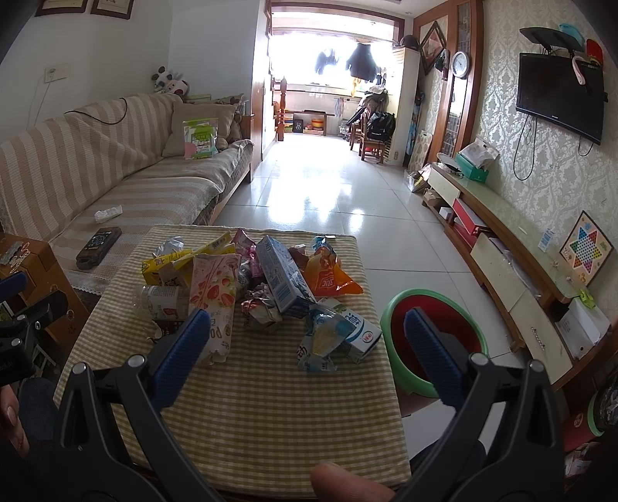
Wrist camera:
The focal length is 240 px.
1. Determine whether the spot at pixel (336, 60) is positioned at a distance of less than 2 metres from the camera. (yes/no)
no
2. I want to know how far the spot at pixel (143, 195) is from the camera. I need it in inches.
33.3 inches
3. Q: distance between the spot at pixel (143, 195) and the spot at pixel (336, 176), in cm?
184.0 centimetres
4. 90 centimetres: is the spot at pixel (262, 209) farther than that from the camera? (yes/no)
yes
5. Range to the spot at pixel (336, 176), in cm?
231.8 centimetres
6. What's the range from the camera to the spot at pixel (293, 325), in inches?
14.4 inches
